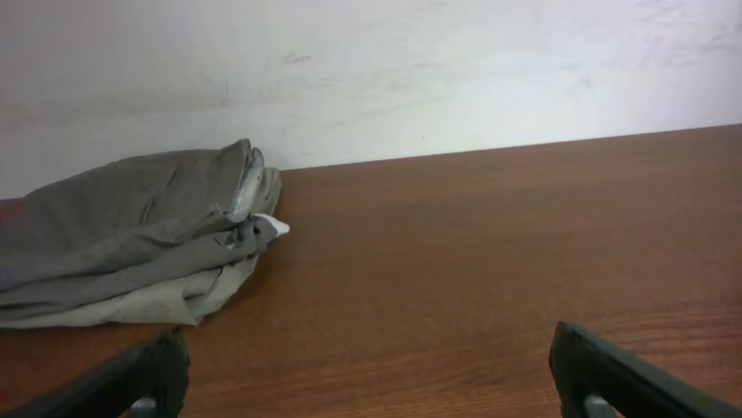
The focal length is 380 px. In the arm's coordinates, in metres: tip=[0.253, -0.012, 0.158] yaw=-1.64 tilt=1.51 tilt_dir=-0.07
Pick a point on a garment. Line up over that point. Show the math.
Garment: pixel (171, 228)
Spot straight below the gripper: below the image
Offset right in the image ≈ -0.194 m
Offset up in the image ≈ 0.231 m
Image right, in the arm's axes = (cos(yaw), sin(yaw)) = (cos(-1.64), sin(-1.64)) = (-0.069, -0.998)
Image up, in the arm's axes = (-sin(yaw), cos(yaw)) = (0.998, -0.069)
Move = offset right × image right + offset up × image up = -0.194 × (-0.069, -0.998) + 0.231 × (0.998, -0.069) = (0.244, 0.178) m
New position = tip + move = (0.253, -0.012) + (0.244, 0.178) = (0.497, 0.166) m
Distance to move = √(0.244² + 0.178²) = 0.302 m
Lined up before moving (within 0.02 m)? 0.302 ≥ 0.02, so no
